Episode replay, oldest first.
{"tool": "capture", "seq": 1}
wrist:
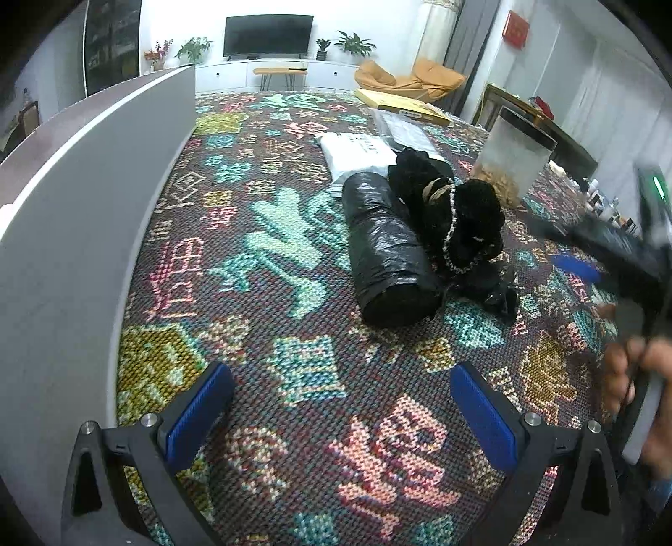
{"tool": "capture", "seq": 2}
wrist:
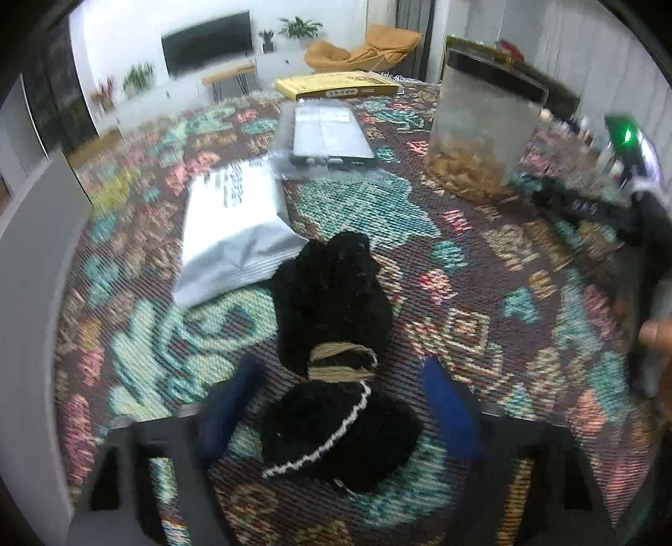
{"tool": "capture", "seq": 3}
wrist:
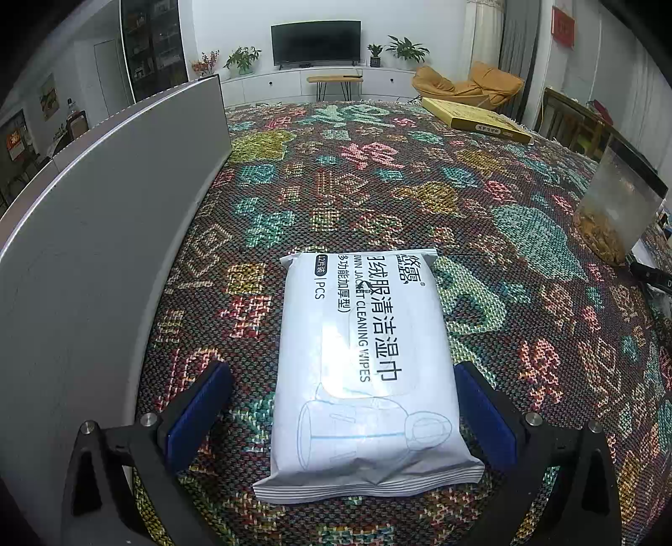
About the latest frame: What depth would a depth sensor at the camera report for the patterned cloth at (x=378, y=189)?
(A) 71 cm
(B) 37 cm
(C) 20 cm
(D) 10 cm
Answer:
(C) 20 cm
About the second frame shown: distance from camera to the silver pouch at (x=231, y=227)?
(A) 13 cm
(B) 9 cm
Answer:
(A) 13 cm
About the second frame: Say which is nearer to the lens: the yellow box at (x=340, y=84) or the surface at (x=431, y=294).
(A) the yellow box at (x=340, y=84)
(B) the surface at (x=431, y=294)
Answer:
(B) the surface at (x=431, y=294)
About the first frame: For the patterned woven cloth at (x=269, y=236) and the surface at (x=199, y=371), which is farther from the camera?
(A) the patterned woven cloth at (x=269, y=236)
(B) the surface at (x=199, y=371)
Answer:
(A) the patterned woven cloth at (x=269, y=236)
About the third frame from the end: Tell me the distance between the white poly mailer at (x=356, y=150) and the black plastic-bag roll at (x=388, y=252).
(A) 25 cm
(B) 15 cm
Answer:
(B) 15 cm
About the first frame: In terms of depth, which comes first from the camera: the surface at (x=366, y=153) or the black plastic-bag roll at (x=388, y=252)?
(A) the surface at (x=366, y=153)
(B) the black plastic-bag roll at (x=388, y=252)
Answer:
(B) the black plastic-bag roll at (x=388, y=252)
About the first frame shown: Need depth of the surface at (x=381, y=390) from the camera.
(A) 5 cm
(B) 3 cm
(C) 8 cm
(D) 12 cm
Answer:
(D) 12 cm
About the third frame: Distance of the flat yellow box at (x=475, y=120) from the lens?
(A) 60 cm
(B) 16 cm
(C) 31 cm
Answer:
(C) 31 cm
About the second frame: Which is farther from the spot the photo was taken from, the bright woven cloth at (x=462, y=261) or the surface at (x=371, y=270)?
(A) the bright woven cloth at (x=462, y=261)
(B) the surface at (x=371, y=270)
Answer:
(A) the bright woven cloth at (x=462, y=261)
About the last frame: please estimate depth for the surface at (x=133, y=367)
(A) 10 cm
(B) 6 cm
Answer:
(A) 10 cm
